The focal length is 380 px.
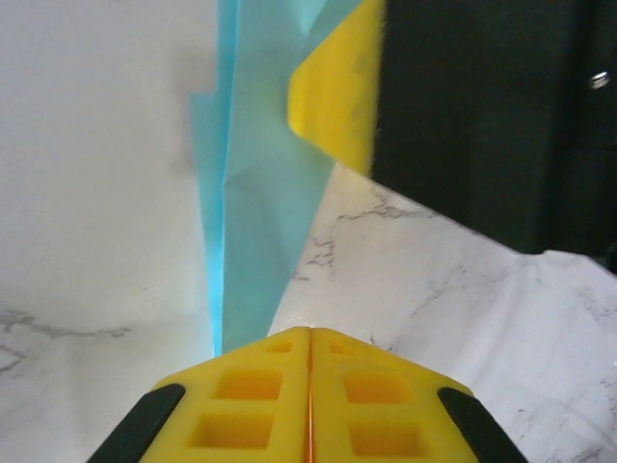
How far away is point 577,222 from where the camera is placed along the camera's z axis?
2.72 inches

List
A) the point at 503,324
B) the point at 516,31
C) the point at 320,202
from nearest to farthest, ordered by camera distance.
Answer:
the point at 516,31
the point at 320,202
the point at 503,324

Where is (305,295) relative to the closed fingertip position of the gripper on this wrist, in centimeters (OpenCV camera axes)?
(-0.2, -0.9, 2.2)

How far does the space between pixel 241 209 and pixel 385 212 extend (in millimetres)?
52

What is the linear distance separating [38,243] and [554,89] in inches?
4.08

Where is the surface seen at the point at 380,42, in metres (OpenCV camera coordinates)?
(0.014, -0.035, 0.071)

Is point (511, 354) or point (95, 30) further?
point (511, 354)

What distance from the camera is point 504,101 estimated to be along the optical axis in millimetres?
64

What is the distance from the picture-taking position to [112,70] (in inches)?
3.30

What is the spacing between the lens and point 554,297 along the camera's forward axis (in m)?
0.198

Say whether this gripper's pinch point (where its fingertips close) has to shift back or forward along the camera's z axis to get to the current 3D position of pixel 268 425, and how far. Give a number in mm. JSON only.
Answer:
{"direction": "back", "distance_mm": 40}

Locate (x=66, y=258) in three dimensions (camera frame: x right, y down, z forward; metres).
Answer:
(-0.054, 0.006, 0.084)

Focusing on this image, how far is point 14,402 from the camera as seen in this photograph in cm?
8.2

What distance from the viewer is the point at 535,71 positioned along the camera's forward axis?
61 mm

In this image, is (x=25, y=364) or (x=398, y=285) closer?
(x=25, y=364)

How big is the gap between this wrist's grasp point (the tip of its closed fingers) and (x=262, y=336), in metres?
0.023

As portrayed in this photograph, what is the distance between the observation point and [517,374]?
18.8 centimetres

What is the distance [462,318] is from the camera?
0.159 metres

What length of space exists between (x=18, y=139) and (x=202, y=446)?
0.231 feet

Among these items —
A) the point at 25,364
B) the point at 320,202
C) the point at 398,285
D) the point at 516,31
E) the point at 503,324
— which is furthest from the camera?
the point at 503,324

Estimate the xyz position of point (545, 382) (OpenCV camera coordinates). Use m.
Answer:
(0.130, 0.083, 0.204)

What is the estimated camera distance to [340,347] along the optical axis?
0.261ft

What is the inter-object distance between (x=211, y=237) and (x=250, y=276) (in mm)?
16

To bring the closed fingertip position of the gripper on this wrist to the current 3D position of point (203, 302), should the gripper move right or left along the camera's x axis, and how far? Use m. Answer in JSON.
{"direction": "left", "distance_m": 0.029}

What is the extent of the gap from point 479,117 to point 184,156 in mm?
67

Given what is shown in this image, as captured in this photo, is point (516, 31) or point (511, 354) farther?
point (511, 354)

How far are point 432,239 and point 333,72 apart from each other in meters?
0.084
